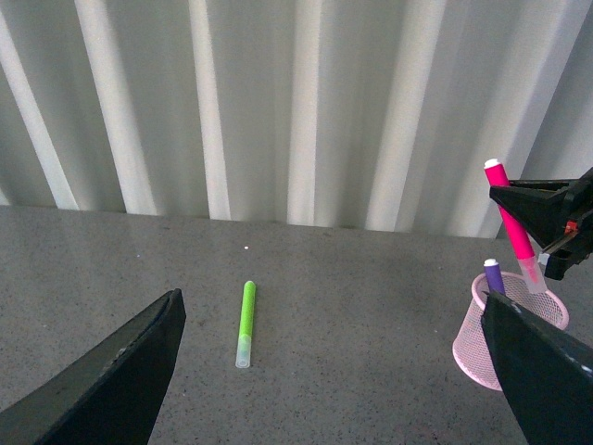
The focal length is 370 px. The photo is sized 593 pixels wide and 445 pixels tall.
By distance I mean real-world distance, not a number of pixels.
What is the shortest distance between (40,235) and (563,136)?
2.893 feet

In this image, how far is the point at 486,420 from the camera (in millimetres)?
369

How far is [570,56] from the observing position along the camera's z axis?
53.7 centimetres

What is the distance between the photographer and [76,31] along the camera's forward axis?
547 mm

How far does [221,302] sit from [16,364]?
23.3 cm

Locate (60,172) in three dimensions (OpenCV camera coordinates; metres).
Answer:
(-0.410, -0.096, 0.638)

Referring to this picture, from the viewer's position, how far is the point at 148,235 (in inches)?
24.87

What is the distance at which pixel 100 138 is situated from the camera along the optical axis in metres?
0.65

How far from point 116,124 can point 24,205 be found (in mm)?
301

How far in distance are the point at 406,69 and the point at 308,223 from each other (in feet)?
0.99

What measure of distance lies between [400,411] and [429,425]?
29 millimetres

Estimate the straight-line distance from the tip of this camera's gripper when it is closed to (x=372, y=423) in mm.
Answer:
318

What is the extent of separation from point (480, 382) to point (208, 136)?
505 mm

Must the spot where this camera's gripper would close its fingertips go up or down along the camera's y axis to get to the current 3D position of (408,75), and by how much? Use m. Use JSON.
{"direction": "up", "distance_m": 0.240}

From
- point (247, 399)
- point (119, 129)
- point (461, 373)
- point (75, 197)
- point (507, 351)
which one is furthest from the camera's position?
point (75, 197)

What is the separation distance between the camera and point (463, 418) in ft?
1.21

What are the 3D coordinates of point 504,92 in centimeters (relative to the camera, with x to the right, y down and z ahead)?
(31.1, -20.3, 54.9)

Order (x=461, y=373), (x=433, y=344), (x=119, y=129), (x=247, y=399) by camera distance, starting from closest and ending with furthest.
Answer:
(x=247, y=399)
(x=461, y=373)
(x=433, y=344)
(x=119, y=129)

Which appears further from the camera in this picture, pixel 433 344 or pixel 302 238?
pixel 302 238

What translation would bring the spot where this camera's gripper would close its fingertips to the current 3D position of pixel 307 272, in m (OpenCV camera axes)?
(0.007, 0.045, 0.459)

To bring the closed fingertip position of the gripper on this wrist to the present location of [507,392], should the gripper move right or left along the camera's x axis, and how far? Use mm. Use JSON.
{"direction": "right", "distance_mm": 42}

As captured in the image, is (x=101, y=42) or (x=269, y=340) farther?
(x=101, y=42)

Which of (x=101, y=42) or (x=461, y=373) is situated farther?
(x=101, y=42)

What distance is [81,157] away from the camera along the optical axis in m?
0.65

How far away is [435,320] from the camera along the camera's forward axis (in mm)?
487

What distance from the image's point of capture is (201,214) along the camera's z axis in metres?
0.73

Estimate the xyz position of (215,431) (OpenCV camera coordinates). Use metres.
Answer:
(-0.077, 0.192, 0.347)
